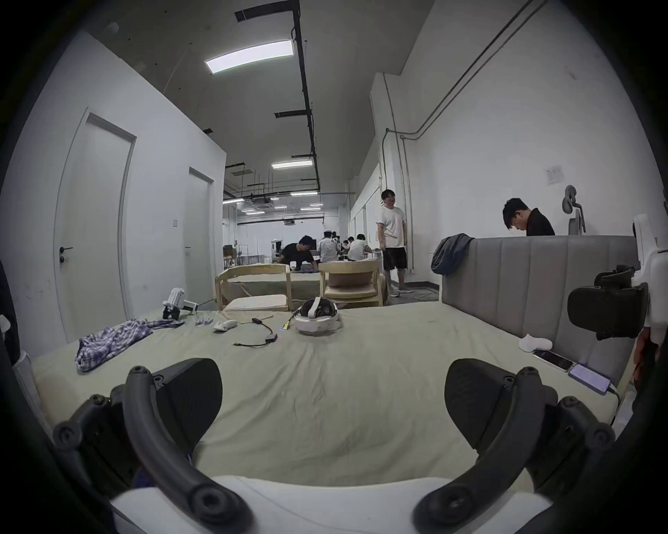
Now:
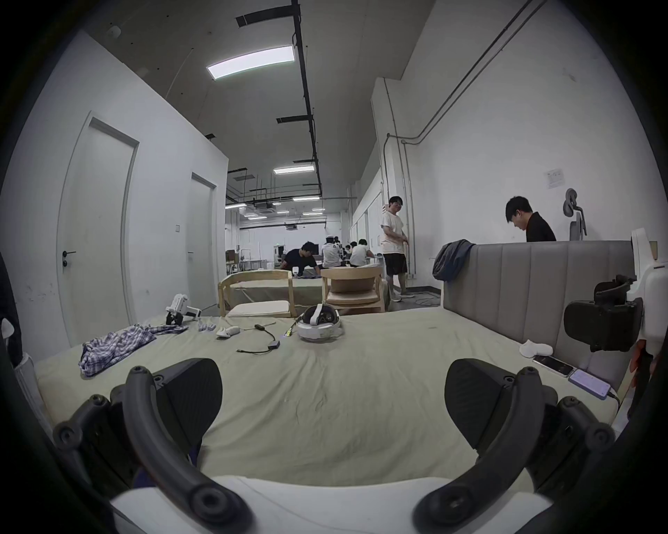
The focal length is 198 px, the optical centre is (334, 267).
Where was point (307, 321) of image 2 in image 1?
[305, 314]
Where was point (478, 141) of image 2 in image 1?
[478, 137]
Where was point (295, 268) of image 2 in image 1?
[293, 263]
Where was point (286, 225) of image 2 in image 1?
[284, 220]
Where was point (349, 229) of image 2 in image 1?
[347, 224]
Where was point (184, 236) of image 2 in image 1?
[181, 231]
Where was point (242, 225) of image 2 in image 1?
[240, 220]
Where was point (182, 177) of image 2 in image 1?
[180, 172]
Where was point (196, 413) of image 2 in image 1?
on the gripper
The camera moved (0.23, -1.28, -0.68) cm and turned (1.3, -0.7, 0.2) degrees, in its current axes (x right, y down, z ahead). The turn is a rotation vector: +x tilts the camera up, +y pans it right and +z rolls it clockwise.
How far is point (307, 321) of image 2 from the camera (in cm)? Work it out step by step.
Same point in image 1: (305, 314)
Lens distortion: small
Without the rotation = (305, 314) rotated by (-1.3, 0.7, -0.2) degrees = (307, 319)
Shift in y = 319 - 321 = -2 px, too small to triangulate
Depth by eye ≈ 85.4 cm
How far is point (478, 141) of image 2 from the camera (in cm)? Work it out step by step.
Same point in image 1: (478, 137)
Lens distortion: too large to triangulate
Depth by eye ≈ 182.6 cm
